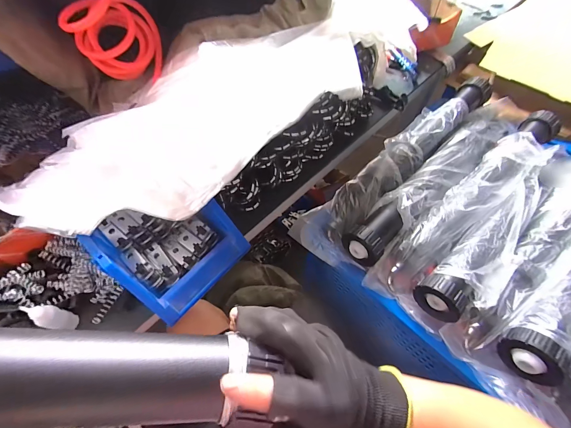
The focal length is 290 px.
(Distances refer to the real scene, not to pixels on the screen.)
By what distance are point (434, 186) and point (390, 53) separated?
37.6cm

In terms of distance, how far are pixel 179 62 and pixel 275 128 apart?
0.573 ft

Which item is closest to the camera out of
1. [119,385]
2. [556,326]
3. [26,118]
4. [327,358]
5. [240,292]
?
[119,385]

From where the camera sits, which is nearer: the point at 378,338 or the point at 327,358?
the point at 327,358

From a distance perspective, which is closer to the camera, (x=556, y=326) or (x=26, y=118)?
(x=556, y=326)

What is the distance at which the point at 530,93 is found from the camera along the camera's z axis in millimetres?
727

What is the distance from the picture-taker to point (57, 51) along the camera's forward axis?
43.3 cm

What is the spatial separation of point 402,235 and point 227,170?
318 mm

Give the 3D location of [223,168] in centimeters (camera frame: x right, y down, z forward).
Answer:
(-7.6, -5.6, 35.4)

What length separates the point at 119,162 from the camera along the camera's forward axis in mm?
372

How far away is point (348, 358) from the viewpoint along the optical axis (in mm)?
226

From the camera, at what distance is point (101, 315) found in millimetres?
399

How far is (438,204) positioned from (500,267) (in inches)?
5.31

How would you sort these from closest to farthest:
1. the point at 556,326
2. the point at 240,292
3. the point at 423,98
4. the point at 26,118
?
1. the point at 556,326
2. the point at 26,118
3. the point at 240,292
4. the point at 423,98

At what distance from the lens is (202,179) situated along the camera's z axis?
1.190ft

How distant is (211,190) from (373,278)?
11.83 inches

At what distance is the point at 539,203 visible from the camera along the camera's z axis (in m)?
0.529

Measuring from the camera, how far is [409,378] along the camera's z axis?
0.957ft

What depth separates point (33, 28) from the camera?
40.6 centimetres

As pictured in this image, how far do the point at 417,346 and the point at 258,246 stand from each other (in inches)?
23.01

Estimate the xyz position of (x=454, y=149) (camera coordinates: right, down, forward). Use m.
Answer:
(0.343, -0.131, 0.584)

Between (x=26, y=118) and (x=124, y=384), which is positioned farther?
(x=26, y=118)

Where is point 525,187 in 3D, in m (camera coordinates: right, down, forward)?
(0.443, -0.049, 0.532)
